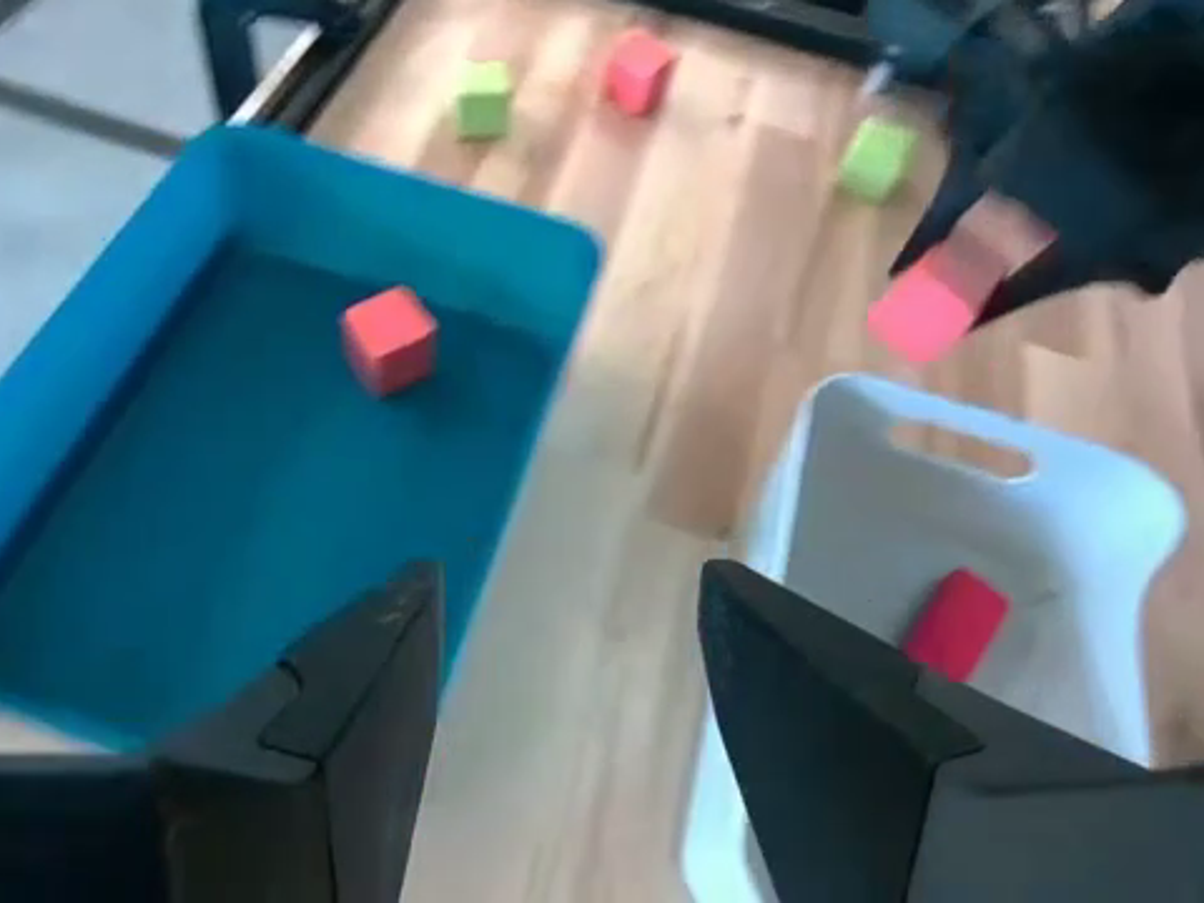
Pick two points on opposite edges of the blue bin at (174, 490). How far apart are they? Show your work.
True size: about 19.1 cm
Edges: (11, 369), (494, 546)
Apparent size = sqrt((494 - 11)^2 + (546 - 369)^2) = 514 px
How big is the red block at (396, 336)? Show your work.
True size: about 4.1 cm
Edges: (349, 361), (432, 319)
Apparent size = sqrt((432 - 349)^2 + (361 - 319)^2) = 93 px
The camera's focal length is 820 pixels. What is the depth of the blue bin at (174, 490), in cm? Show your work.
Depth = focal length * true size / apparent size = 820 * 19.1 / 514 = 30.5 cm
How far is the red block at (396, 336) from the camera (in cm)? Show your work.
Depth = focal length * true size / apparent size = 820 * 4.1 / 93 = 36.2 cm
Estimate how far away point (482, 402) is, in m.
0.372
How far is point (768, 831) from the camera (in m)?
0.084
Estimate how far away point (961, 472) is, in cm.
32.2
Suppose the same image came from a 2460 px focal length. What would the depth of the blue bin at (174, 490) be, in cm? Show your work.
Depth = focal length * true size / apparent size = 2460 * 19.1 / 514 = 91.4 cm
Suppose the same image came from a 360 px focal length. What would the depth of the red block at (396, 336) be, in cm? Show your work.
Depth = focal length * true size / apparent size = 360 * 4.1 / 93 = 15.9 cm
